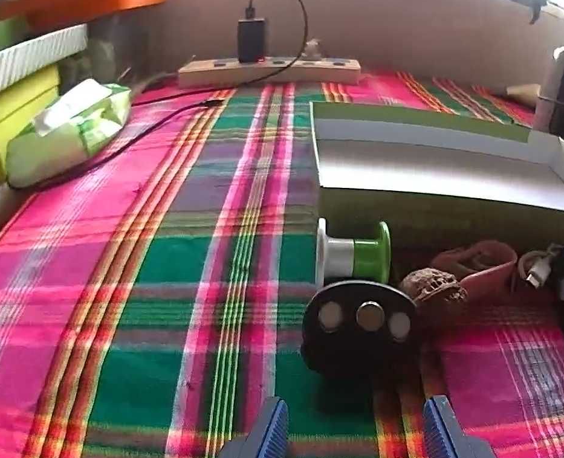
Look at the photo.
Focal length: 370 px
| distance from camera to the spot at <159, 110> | 40.6 cm |
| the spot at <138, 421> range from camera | 11.9 cm |
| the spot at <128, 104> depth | 36.6 cm |
